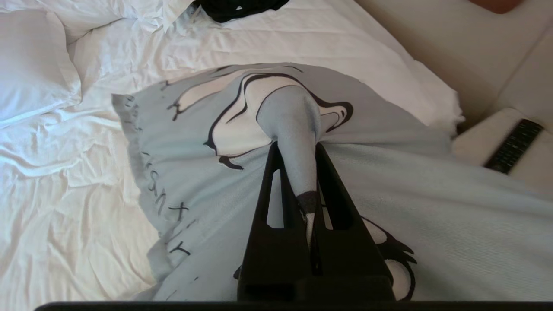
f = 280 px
Prompt: How far does the camera sit from the remote control at (513, 146) in cm?
Response: 60.0 cm.

Prompt: Of the spot at (52, 210) and the spot at (89, 78), which has the smaller depth?
Response: The spot at (52, 210).

Prompt: How far away from the viewer does the spot at (112, 143) sit in cm?
Response: 79.9 cm.

Prompt: Tell me how far into the scene the spot at (145, 32) sits, measured from the camera. Use cm.
Response: 103.5 cm.

Prompt: What distance separates the spot at (20, 293) from the camera in cm?
Response: 63.6 cm.

Prompt: How far into the scene is the spot at (230, 37), counting from the camera in cm?
Response: 92.3 cm.

Prompt: How far is the spot at (94, 283) from me, looking through this camera in cm?
Response: 62.0 cm.

